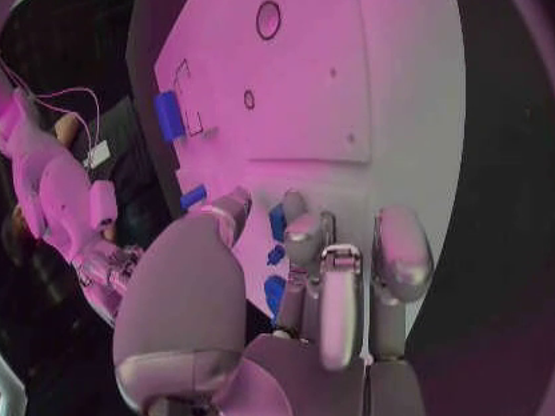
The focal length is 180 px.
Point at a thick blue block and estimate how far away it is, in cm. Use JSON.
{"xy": [166, 106], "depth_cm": 19.8}
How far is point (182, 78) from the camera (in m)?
0.155
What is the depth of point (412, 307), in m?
0.102
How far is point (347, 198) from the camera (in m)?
0.104
